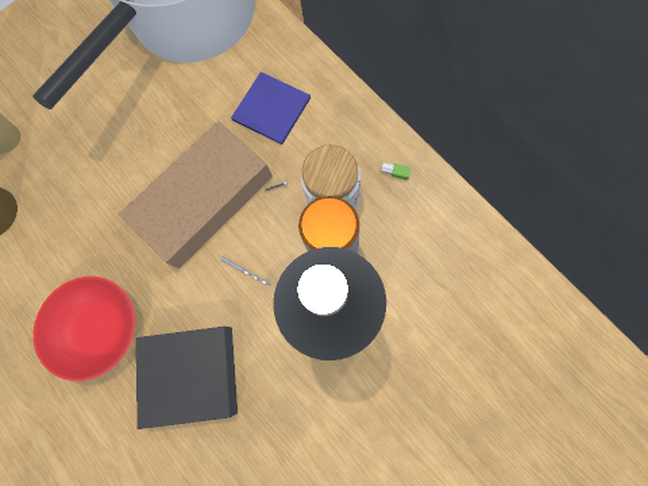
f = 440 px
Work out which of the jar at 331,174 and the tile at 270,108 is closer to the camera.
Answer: jar
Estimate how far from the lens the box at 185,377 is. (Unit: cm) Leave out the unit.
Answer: 52.7
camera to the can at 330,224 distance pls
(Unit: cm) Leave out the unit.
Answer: 46.9
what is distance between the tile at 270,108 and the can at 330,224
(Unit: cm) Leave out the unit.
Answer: 25.3
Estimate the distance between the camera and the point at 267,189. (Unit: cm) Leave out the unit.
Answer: 60.8
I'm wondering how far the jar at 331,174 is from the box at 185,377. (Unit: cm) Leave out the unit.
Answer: 29.5
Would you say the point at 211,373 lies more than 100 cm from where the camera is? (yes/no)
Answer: No.
